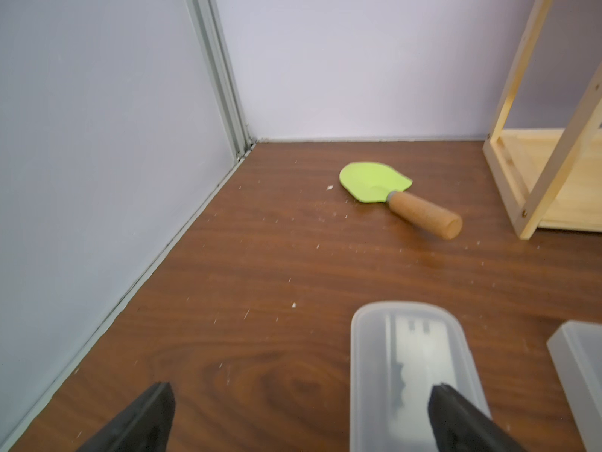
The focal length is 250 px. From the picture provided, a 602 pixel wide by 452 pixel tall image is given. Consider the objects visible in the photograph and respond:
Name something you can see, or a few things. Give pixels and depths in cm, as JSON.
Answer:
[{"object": "green spatula", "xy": [375, 184], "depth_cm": 32.8}, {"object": "rounded frosted case", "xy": [410, 352], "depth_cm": 17.2}]

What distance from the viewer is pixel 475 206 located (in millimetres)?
283

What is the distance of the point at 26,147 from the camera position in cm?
22.4

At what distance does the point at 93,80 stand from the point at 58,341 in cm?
24.9

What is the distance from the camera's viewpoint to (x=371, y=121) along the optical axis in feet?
1.511

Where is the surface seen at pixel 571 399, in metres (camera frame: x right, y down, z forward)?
(0.162, 0.096, 0.144)

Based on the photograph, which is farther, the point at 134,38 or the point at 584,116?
the point at 134,38

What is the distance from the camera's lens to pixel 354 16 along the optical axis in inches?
15.13

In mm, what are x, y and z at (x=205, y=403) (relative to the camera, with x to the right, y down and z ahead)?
(-67, 116, 171)

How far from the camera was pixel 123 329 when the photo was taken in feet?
0.747

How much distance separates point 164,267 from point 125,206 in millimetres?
93

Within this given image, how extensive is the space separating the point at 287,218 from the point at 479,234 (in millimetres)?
204

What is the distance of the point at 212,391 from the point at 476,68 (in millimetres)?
494

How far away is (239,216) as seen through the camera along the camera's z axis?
326mm

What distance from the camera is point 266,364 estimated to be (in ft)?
0.609

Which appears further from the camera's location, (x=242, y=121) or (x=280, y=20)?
(x=242, y=121)

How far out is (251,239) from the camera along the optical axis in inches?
11.42

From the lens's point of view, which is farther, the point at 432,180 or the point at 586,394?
the point at 432,180
